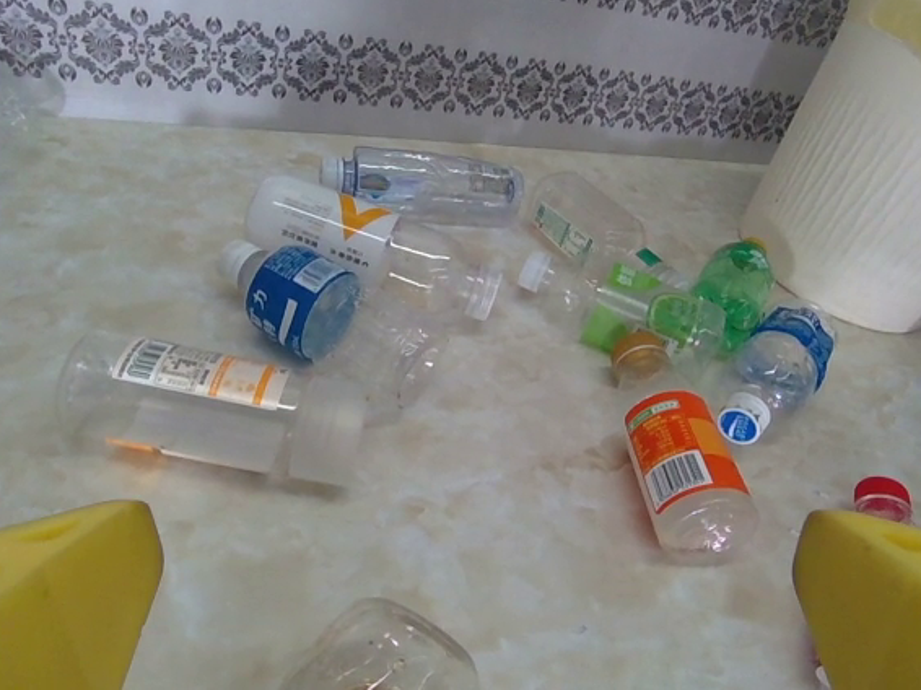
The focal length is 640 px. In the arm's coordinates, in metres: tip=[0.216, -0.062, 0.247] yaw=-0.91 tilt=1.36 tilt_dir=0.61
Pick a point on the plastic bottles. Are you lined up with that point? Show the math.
Plastic bottles: pixel (687, 471)
Spot straight below the gripper: below the image
Offset right in the image ≈ 0.171 m
Offset up in the image ≈ 0.176 m
Image right, in the arm's axes = (cos(yaw), sin(yaw)) = (cos(-0.91), sin(-0.91)) = (0.614, -0.790)
Image up, in the arm's axes = (-sin(yaw), cos(yaw)) = (0.790, 0.614)
Move = offset right × image right + offset up × image up = 0.171 × (0.614, -0.790) + 0.176 × (0.790, 0.614) = (0.244, -0.027) m
Goal = tip + move = (0.216, -0.062) + (0.244, -0.027) = (0.460, -0.089) m
Distance to move = √(0.244² + (-0.027)²) = 0.245 m
Lined up (within 0.02 m)? 0.245 ≥ 0.02, so no
